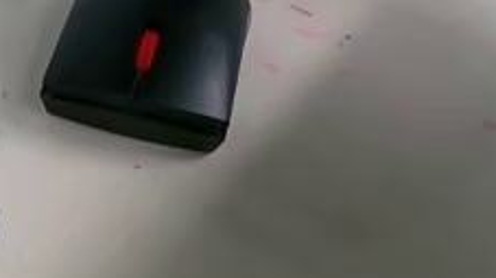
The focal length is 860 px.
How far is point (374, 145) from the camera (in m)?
0.29
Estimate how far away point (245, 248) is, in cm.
23.1
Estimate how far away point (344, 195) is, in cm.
26.0
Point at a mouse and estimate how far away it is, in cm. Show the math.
Position in the image: (147, 58)
Edges: (68, 17), (242, 61)
Apparent size = √((242 − 68)² + (61 − 17)²) = 179 px
True size ≈ 5.8 cm
Distance = focal length × true size ÷ apparent size = 860 × 5.8 ÷ 179 = 27.9 cm
